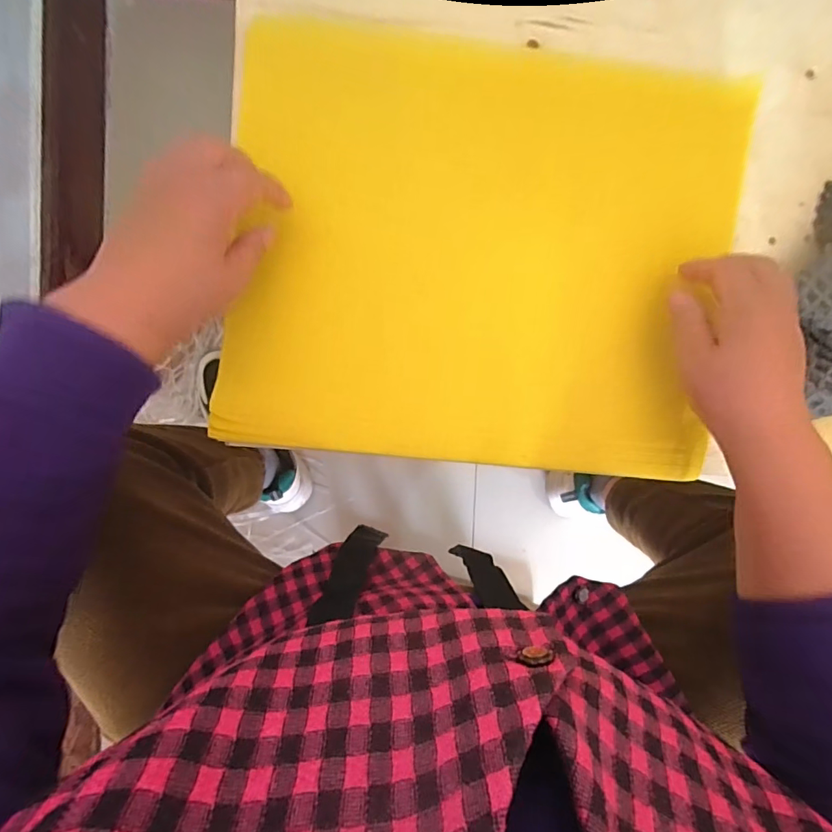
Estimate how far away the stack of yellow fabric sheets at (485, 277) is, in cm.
34.2
